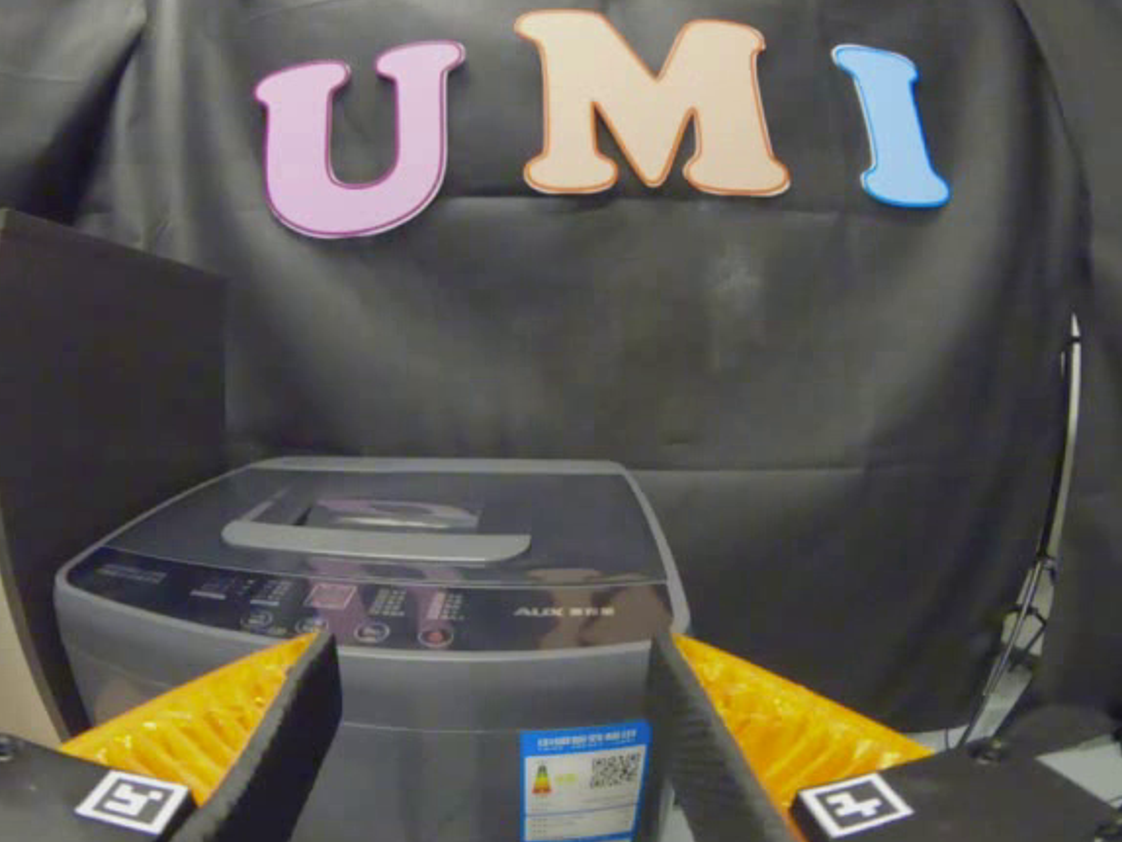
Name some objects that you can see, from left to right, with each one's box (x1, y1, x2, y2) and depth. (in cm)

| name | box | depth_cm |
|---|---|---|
| colorful letter | [254, 41, 465, 238] | 75.1 |
| colorful letter | [514, 10, 790, 195] | 68.9 |
| colorful letter | [833, 45, 950, 207] | 70.6 |

